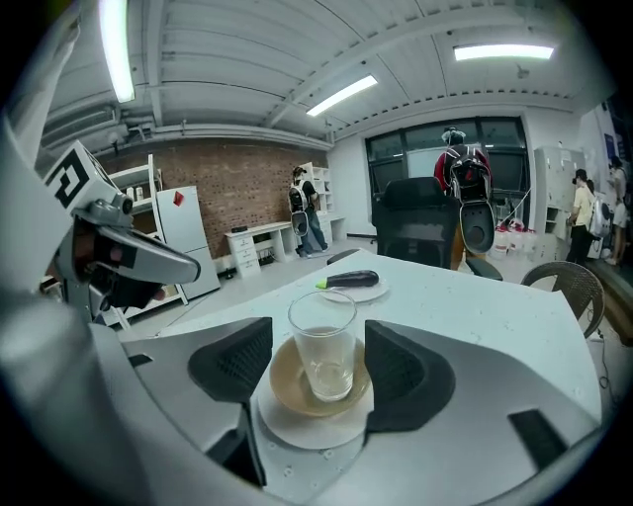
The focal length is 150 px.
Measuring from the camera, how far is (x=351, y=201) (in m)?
3.70

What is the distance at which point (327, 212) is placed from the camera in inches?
131.70

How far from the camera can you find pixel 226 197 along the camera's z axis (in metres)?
2.41

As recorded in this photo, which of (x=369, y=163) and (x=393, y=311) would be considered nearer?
(x=393, y=311)

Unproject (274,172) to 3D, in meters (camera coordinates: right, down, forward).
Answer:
(-0.948, -1.617, 2.974)

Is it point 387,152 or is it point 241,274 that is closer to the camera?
point 241,274

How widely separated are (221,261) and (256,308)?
2.55 m

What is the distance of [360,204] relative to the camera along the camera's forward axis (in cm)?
355.4

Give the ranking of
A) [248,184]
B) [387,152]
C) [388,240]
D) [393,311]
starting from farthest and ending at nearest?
[387,152], [248,184], [388,240], [393,311]

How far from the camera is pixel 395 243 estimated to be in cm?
84.9

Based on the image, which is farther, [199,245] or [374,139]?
[374,139]

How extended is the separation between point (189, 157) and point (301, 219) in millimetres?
2259

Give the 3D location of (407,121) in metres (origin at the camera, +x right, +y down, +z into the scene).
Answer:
(1.824, -2.579, 2.242)

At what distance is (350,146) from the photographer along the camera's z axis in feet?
10.86

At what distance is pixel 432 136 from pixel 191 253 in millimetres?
4684

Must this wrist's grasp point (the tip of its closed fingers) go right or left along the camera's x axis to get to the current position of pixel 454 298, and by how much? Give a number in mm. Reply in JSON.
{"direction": "right", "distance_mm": 309}

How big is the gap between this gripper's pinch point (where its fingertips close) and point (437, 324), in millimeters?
261

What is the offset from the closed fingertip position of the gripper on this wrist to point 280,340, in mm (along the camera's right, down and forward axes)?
(-62, 115, 135)

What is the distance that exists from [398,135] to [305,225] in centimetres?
296.7

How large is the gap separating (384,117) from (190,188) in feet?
12.31

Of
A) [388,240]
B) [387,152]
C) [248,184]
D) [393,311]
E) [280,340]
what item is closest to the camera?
[280,340]

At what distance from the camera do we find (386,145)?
2979 millimetres

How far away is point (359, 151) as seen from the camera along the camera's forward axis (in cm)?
320.6

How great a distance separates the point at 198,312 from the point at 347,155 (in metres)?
4.31

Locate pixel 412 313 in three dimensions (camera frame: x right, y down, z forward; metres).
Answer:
(0.187, 0.132, 0.254)

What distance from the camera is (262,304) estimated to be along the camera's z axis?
1.152 ft

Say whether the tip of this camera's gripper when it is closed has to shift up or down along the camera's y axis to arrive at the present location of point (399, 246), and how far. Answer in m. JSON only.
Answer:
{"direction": "up", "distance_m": 0.057}
